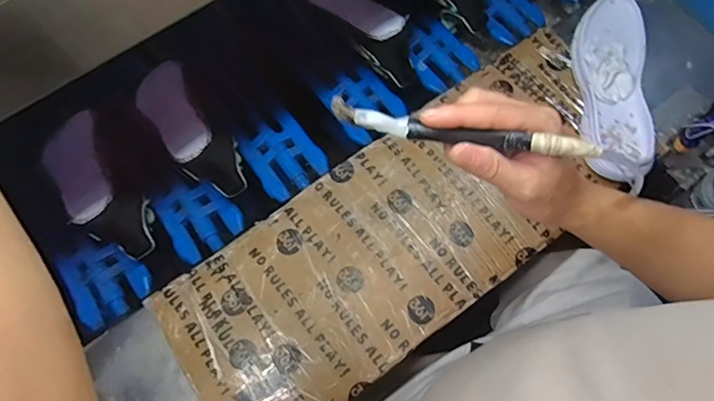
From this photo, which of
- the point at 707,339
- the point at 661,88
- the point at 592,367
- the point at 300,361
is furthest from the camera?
the point at 661,88

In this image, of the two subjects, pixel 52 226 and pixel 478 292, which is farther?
pixel 52 226

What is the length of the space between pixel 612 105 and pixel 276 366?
0.540m

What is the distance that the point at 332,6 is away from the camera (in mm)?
711

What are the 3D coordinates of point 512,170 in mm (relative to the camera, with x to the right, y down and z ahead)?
(106, -20, 318)

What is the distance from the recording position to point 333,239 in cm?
61.9

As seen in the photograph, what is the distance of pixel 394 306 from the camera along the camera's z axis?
0.585 m

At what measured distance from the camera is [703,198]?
65.9cm

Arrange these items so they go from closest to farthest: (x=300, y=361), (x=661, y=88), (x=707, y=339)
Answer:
(x=707, y=339)
(x=300, y=361)
(x=661, y=88)

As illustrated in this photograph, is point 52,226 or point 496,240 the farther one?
point 52,226

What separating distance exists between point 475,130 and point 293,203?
1.195ft

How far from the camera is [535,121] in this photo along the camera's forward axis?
1.029 ft

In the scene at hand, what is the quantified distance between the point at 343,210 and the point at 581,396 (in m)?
0.388

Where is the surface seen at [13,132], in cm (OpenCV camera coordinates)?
(-43.5, -8.7, 67.5)

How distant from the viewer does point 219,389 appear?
1.896 ft

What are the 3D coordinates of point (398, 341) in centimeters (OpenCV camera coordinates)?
(5.1, 16.6, 57.4)

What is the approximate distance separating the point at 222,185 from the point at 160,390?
250 mm

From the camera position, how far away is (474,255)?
0.595 m

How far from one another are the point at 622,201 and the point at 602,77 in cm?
33.2

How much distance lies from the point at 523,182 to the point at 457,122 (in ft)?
0.205

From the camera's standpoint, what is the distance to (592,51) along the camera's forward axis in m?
0.641

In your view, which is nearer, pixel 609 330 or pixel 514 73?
pixel 609 330

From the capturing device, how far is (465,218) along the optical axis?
61.1 centimetres
